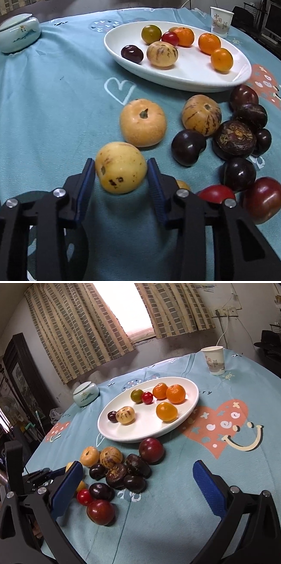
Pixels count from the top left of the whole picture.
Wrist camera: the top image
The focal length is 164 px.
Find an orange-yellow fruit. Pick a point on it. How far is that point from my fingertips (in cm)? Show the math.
Where the fingertips would meet: at (119, 162), depth ≈ 13.1 cm
Orange-yellow fruit: at (143, 122), depth ≈ 13.7 cm
Forward = object depth − fingertip depth = 13.7 − 13.1 = 0.6 cm
Right of the fingertips ≈ 2.0 cm
Down from the fingertips ≈ -3.3 cm
Distance = √(forward² + right² + down²) = √(0.6² + 2.0² + (-3.3)²) = 3.9 cm
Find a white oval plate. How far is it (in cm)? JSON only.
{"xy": [189, 74], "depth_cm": 21.6}
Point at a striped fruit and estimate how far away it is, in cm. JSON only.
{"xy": [201, 114], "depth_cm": 13.5}
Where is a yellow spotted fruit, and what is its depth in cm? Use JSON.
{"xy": [121, 171], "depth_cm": 10.2}
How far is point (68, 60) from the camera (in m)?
0.27
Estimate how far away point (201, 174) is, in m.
0.13
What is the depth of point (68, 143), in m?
0.15
